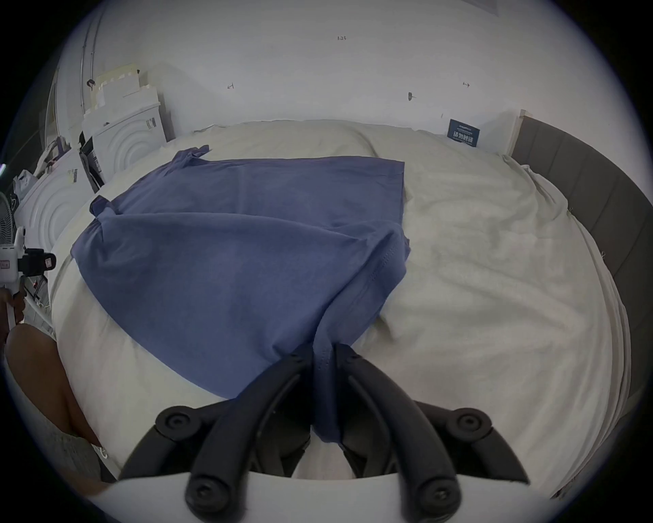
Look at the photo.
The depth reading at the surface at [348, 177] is 24.8 centimetres.
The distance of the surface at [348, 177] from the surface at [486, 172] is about 42.2 centimetres.
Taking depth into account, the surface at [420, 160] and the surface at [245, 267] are 39.4 centimetres apart.
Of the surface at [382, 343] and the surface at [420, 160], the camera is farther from the surface at [420, 160].
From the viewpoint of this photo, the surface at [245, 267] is 15.8 centimetres away.
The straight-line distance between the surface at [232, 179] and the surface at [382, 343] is 29.1 centimetres.
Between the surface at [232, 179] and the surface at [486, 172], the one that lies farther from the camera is the surface at [486, 172].
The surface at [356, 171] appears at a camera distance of 26.0 centimetres.
